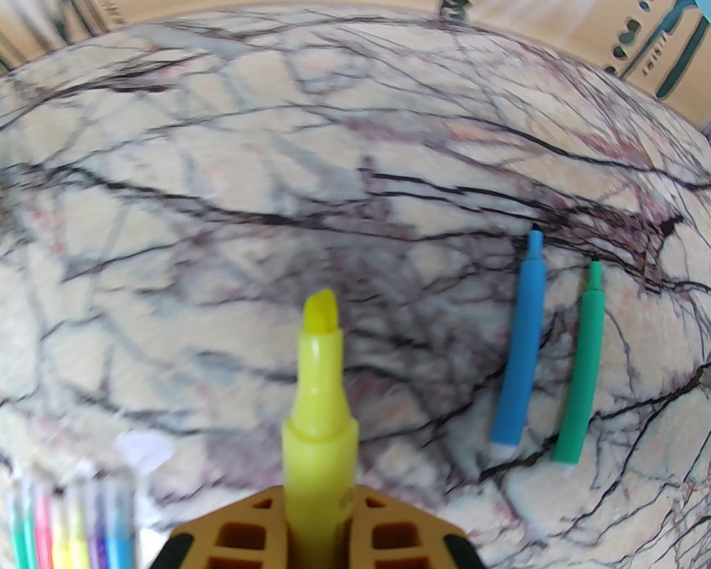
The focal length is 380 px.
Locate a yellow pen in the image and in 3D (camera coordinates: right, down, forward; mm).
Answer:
(319, 399), at (0, 22, 72)

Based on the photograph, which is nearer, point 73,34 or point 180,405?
point 180,405

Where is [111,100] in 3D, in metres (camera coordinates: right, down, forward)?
(-0.178, -0.160, 0.248)

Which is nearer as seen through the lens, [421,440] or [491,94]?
[421,440]

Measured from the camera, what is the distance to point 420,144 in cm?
20.6

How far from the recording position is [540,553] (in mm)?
130

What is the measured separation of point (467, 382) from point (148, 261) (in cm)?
18.2

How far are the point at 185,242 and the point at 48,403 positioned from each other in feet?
0.451

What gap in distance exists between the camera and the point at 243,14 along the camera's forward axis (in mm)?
271

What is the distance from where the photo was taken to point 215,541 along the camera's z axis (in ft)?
0.201

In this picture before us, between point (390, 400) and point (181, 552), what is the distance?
127mm

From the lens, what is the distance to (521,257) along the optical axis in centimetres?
18.1

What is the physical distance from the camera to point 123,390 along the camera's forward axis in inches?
6.90

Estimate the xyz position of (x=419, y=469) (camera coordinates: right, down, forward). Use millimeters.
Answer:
(46, 84, 154)

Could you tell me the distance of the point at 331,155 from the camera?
208 mm

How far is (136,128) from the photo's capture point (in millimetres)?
232

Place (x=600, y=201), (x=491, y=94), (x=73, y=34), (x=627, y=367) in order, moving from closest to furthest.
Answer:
(x=627, y=367), (x=600, y=201), (x=491, y=94), (x=73, y=34)

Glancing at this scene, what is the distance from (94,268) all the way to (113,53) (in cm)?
25.6
